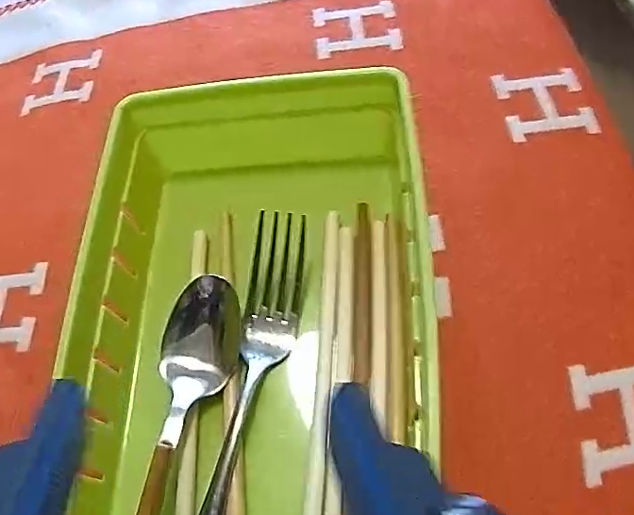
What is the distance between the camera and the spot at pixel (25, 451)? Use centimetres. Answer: ~8.7 cm
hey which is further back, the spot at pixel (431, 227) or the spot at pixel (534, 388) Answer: the spot at pixel (431, 227)
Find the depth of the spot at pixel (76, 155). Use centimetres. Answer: ~27.9 cm
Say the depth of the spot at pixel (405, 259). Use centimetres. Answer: ~21.4 cm
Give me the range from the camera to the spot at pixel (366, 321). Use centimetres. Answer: ~21.1 cm
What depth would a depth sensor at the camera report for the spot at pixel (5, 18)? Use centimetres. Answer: ~36.4 cm
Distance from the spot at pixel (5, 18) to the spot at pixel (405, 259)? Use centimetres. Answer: ~35.4 cm
